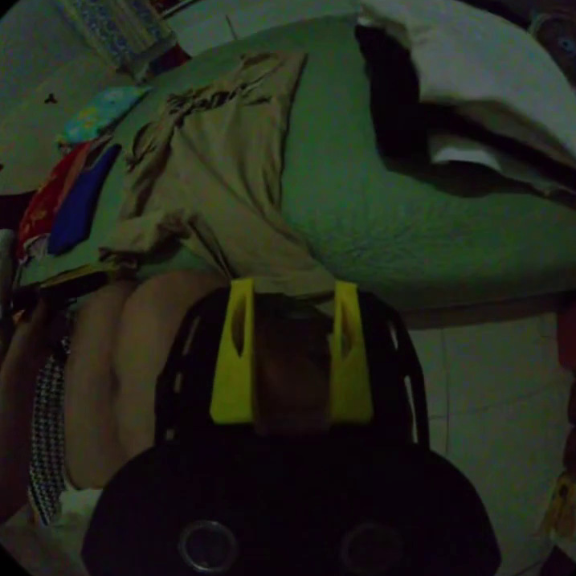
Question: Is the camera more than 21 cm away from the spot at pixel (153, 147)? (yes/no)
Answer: yes

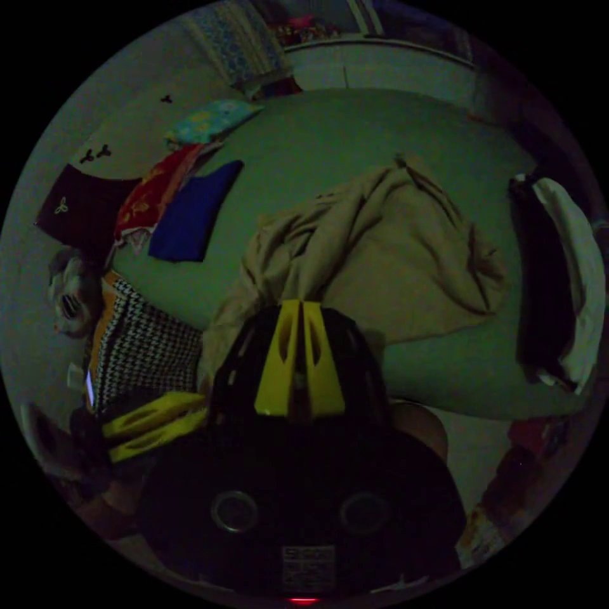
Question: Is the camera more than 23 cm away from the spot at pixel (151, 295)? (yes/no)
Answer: yes

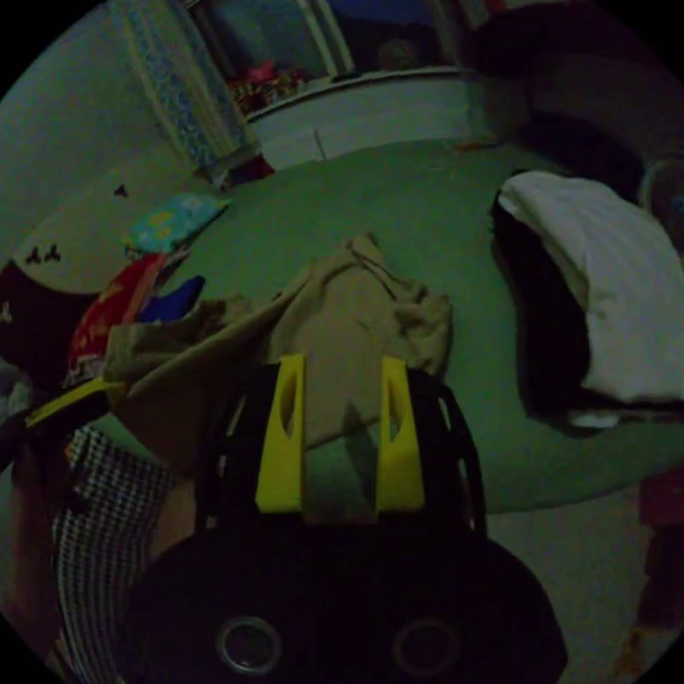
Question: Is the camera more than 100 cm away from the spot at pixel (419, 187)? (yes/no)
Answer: no

